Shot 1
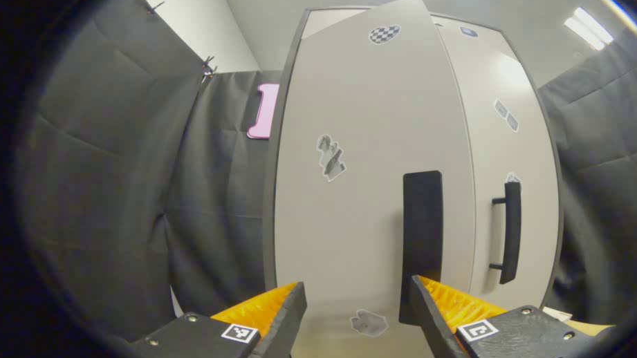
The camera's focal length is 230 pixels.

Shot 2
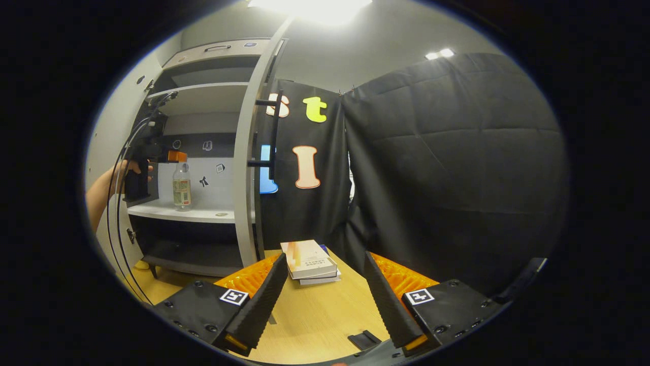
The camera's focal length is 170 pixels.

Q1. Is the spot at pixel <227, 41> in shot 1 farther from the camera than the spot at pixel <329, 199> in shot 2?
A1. yes

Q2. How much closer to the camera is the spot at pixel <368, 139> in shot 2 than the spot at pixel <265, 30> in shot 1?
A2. 104 centimetres

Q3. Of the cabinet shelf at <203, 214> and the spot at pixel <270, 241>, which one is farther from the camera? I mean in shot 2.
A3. the spot at pixel <270, 241>

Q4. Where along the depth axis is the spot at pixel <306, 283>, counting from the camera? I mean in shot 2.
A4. 53 centimetres

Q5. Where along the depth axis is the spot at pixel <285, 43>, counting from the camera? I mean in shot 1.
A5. 221 centimetres

